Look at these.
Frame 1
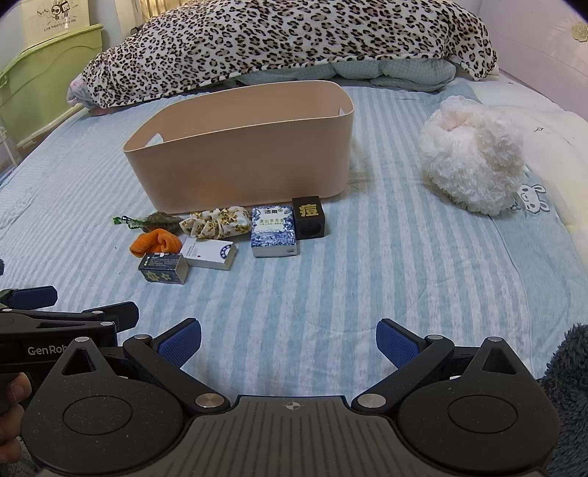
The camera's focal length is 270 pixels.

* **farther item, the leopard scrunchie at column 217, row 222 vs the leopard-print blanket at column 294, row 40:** The leopard-print blanket.
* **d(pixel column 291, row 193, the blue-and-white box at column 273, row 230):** 0.067 metres.
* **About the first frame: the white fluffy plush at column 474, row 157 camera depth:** 0.281 metres.
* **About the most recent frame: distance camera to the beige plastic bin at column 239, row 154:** 0.280 metres.
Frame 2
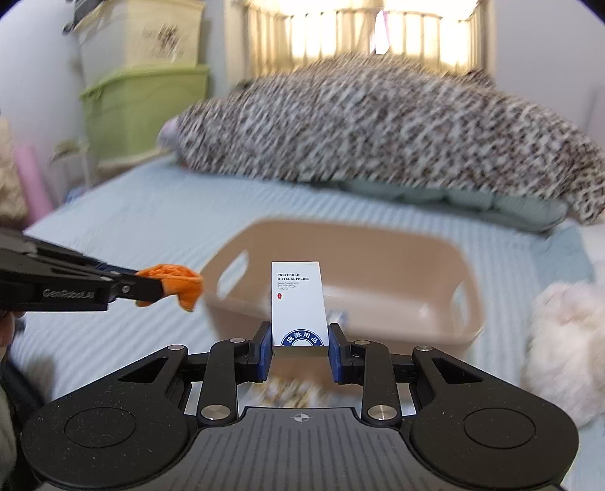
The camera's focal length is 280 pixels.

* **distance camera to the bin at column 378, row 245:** 0.389 metres.
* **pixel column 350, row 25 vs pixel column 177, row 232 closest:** Pixel column 177, row 232.
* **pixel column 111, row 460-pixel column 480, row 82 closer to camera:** Pixel column 111, row 460.
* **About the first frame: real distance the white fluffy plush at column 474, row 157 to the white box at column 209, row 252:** 0.346 metres.
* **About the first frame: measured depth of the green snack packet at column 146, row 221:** 0.286 metres.
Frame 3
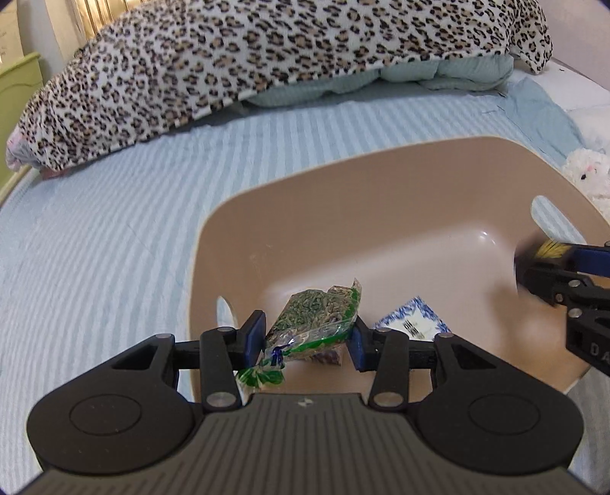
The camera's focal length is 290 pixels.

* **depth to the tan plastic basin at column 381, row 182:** 0.224 metres.
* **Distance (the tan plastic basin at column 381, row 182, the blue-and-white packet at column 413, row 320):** 0.114 metres.
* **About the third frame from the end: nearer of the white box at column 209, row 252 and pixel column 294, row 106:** The white box at column 209, row 252.
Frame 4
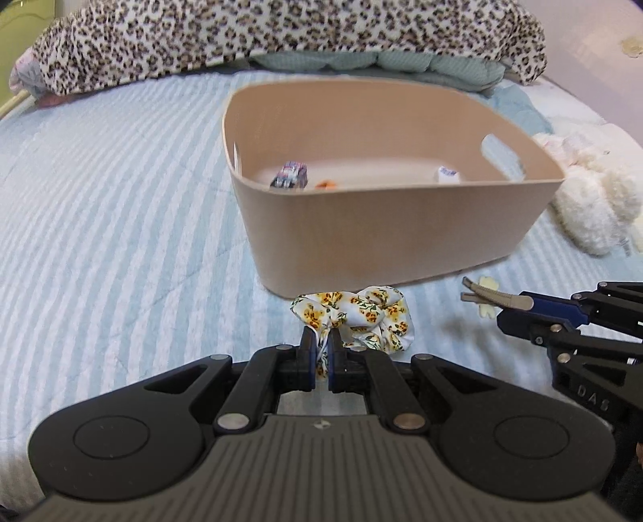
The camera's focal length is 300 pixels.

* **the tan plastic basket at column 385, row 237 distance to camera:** 0.186 metres.
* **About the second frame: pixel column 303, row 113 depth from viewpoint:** 0.719 metres.
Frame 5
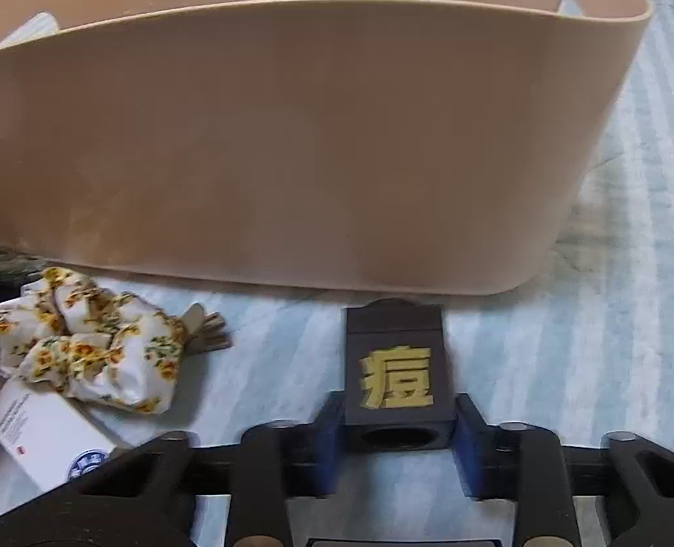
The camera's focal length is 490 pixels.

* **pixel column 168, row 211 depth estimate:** 0.155 metres.
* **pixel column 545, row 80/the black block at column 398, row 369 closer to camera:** Pixel column 545, row 80.
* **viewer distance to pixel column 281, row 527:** 0.063 metres.
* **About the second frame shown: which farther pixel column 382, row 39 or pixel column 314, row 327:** Pixel column 382, row 39.
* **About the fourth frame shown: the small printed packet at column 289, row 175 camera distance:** 0.309 metres.
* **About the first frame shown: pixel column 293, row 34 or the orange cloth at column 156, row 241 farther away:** Pixel column 293, row 34.
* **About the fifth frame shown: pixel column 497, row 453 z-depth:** 0.090 metres.
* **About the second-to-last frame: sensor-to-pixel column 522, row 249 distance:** 0.296 metres.
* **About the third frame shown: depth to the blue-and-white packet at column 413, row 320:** 0.212 metres.
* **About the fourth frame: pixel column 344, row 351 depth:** 0.109 metres.
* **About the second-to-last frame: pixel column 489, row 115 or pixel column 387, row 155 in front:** Pixel column 489, row 115.
